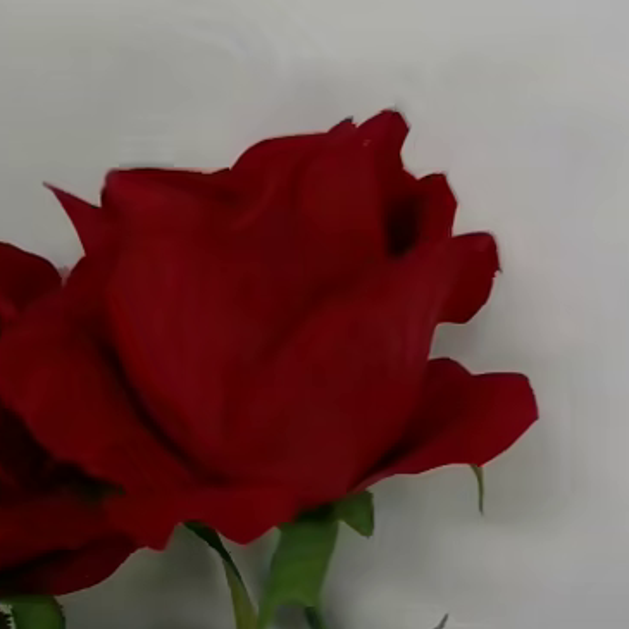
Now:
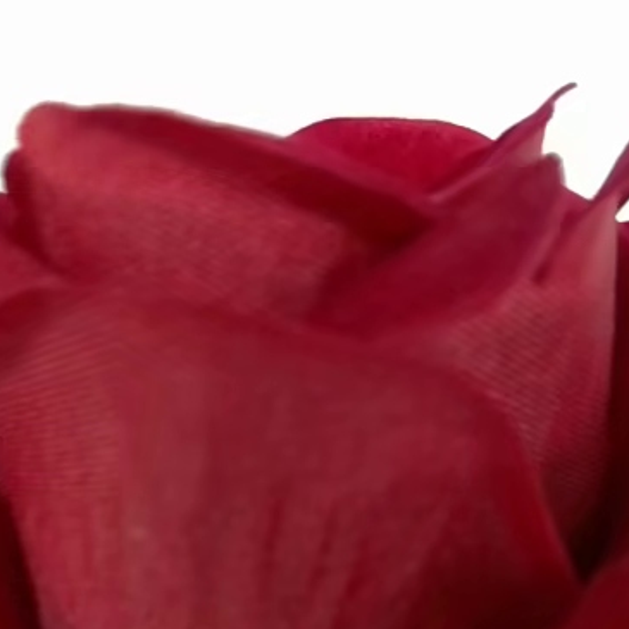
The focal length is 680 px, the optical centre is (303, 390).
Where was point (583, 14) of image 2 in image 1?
[544, 6]
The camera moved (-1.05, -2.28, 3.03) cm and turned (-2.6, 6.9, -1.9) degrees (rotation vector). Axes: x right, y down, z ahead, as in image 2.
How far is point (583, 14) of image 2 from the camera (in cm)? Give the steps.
Match in image 1: (544, 6)
Lens distortion: small
Without the rotation = (544, 6) rotated by (2.6, -6.9, 1.9) degrees = (473, -14)
Shift in x = 473 − 583 = -110 px
Pixels from centre = 473 − 303 = 170 px
Depth = (focal length × move right − pixels from centre × move ahead) / shift = (680 × (-1.05) − 170 × 3.03) / (-110) = (-714 − 515.1) / (-110) = -1229.1 / (-110) = 11.2 cm
